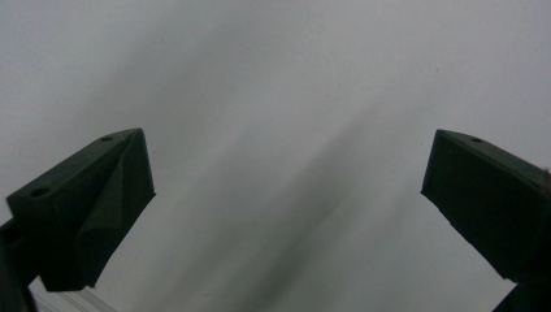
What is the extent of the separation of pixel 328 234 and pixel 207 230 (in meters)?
0.057

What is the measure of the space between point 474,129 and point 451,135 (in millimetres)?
65

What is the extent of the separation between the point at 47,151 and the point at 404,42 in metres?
0.169

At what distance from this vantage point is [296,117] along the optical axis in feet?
0.421

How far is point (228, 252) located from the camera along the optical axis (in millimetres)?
132

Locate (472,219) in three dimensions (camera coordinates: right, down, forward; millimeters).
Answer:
(53, 17, 75)

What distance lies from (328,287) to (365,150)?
0.068 metres

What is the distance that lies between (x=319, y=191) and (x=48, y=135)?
4.92 inches

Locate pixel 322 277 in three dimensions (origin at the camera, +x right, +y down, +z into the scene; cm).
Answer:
(2.3, 5.8, 13.4)

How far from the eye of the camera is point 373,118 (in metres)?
0.129

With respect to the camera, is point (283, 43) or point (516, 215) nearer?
point (516, 215)

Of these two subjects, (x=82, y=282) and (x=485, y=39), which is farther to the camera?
(x=485, y=39)

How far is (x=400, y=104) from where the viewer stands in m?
0.129

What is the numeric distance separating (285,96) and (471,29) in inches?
3.58

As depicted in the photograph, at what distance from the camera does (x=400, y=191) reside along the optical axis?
0.434ft

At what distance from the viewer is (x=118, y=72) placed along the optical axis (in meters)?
0.124

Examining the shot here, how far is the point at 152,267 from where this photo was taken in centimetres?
13.1

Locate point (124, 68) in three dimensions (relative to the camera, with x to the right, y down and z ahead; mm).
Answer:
(-67, -39, 124)

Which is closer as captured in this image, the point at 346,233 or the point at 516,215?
the point at 516,215

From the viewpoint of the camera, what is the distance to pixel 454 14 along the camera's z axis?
127 mm

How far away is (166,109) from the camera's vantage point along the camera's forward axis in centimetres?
12.6
